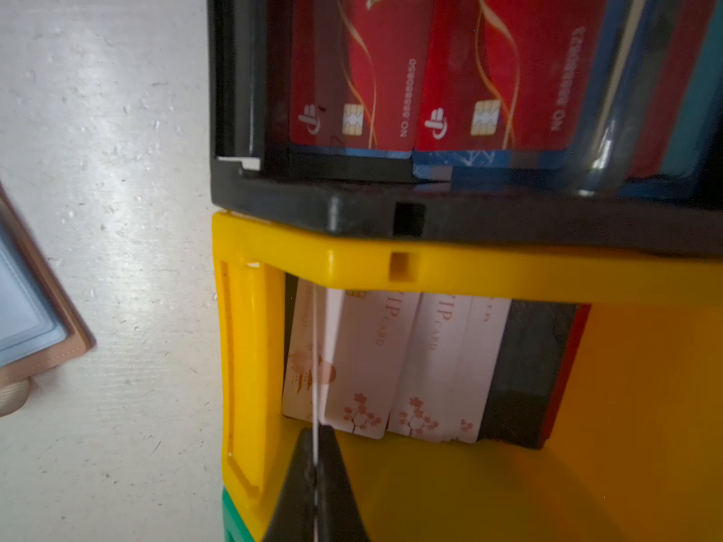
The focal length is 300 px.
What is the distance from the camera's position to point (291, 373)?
14.7cm

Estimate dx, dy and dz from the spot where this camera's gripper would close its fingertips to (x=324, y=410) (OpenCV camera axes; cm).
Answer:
(-0.6, 1.5, 5.7)

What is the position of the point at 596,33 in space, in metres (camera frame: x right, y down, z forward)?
(0.071, -0.068, 0.104)

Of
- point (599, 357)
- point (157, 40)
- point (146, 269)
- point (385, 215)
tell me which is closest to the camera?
point (385, 215)

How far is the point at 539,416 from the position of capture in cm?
16.8

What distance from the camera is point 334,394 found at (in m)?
0.149

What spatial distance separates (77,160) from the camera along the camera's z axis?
117mm

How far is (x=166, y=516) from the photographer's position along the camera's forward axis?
176 millimetres

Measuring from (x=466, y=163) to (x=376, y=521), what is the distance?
0.137 metres

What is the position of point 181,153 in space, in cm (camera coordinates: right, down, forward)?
(-8.0, -4.9, 12.5)

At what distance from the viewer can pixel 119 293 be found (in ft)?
0.444

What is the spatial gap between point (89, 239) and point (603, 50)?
8.23 inches

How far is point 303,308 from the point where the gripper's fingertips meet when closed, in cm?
5.8

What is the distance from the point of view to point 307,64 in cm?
11.9

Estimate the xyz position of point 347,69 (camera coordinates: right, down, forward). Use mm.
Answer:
(-7, -76, 123)

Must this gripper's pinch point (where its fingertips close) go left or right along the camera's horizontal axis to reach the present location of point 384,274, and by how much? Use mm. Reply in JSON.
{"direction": "right", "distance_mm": 18}

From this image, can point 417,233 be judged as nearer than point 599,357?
Yes

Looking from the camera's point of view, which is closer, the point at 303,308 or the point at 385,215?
the point at 385,215

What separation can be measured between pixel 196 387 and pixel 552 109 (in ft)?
0.638

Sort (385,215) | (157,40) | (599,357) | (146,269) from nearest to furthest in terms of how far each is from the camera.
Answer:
1. (385,215)
2. (157,40)
3. (146,269)
4. (599,357)

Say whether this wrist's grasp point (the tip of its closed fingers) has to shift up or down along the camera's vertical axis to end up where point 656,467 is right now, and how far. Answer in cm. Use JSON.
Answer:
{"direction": "down", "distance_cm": 2.0}

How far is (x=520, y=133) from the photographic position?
0.116 meters

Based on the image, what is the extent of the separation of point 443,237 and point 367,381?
0.328 feet

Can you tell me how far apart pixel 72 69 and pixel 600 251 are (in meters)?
0.190

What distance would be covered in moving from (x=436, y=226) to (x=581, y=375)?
0.142 m

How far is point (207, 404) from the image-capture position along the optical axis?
0.524 ft

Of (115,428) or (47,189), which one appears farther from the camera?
(115,428)
